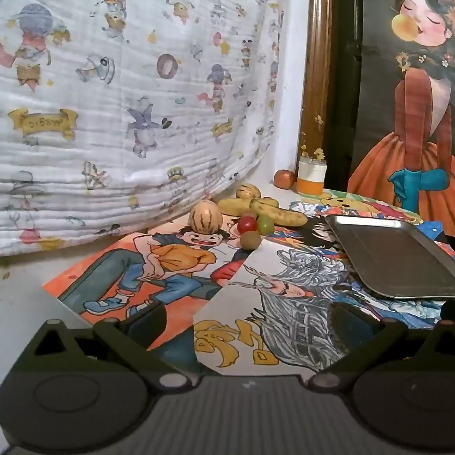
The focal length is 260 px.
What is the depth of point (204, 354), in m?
0.155
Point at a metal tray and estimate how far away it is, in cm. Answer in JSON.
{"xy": [395, 260], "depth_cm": 35.8}
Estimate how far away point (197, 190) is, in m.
0.410
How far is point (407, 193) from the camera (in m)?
0.862
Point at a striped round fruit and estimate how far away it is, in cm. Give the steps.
Location: (205, 218)
Edge pixels: (205, 200), (205, 234)
Size in pixels = 234 - 200 = 34 px
Actual size: about 4.9 cm
Depth = focal length * actual size / size in pixels = 260 * 4.9 / 34 = 37.5 cm
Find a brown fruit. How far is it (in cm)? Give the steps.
Location: (285, 178)
Edge pixels: (274, 177), (295, 181)
Size in pixels = sqrt((295 - 274)^2 + (181 - 177)^2) = 21 px
Actual size: about 6.3 cm
Depth = focal length * actual size / size in pixels = 260 * 6.3 / 21 = 78.0 cm
